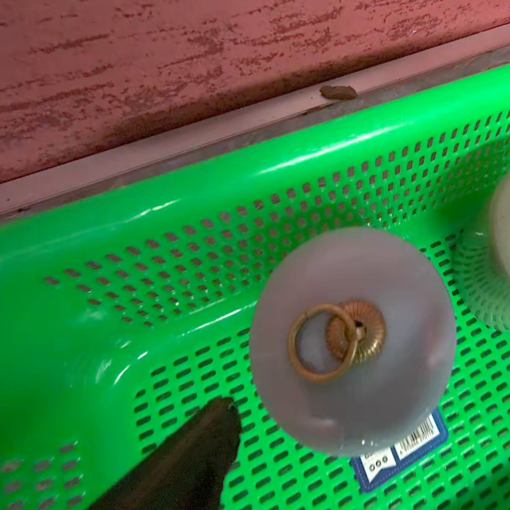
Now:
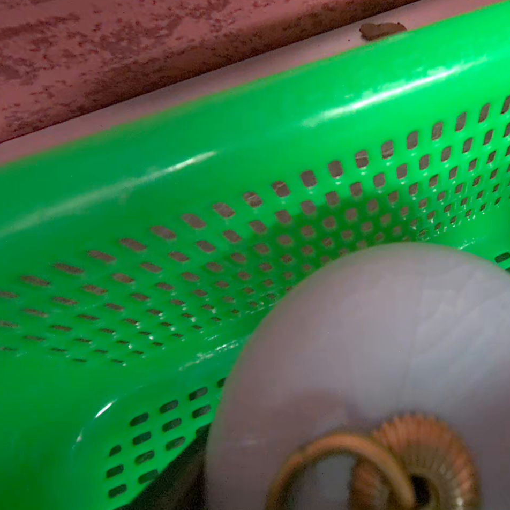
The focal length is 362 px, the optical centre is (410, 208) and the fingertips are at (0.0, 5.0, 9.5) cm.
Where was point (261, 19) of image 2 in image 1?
[245, 83]
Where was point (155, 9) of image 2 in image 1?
[168, 78]
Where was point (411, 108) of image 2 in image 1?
[348, 155]
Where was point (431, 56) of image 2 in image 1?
[358, 127]
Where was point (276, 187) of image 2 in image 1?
[272, 198]
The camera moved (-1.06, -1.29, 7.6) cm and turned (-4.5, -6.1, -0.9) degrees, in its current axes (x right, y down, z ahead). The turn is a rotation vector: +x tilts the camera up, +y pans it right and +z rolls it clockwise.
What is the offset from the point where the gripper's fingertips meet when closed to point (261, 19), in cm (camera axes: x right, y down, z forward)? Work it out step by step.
In image 1: (245, 83)
Lens distortion: small
Corrected for the turn = (245, 83) rotated by (4.5, 6.1, 0.9) degrees = (288, 54)
Shift in y = 54 - 19 = 35 px
Pixels from centre = 54 - 208 = -154 px
Depth = (focal length * move down - pixels from centre * move ahead) / shift = (362 * (-1.29) - (-154) * 7.6) / 35 = (-466.98 - (-1170.4)) / 35 = 703.42 / 35 = 20.1 cm
Right of the camera ≈ -8.3 cm
Down from the camera ≈ -9.8 cm
Offset = (right, down, depth) - fingertips = (-8.3, -9.8, 20.1) - (0.0, 5.0, 9.5) = (-8.3, -14.8, 10.6) cm
Would closing now pinch that exact spot? no
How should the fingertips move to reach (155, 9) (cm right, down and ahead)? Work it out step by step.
In image 1: (168, 78)
Lens distortion: small
Corrected for the turn = (168, 78) rotated by (4.5, 6.1, 0.9) degrees = (216, 51)
Shift in x = 216 - 155 = 61 px
Pixels from centre = 216 - 410 = -194 px
Depth = (focal length * move right - pixels from centre * move ahead) / shift = (362 * (-1.06) - (-194) * 7.6) / 61 = (-383.72 - (-1474.4)) / 61 = 1090.68 / 61 = 17.9 cm
Right of the camera ≈ -12.7 cm
Down from the camera ≈ -9.2 cm
Offset = (right, down, depth) - fingertips = (-12.7, -9.2, 17.9) - (0.0, 5.0, 9.5) = (-12.7, -14.2, 8.4) cm
Would closing now pinch that exact spot? no
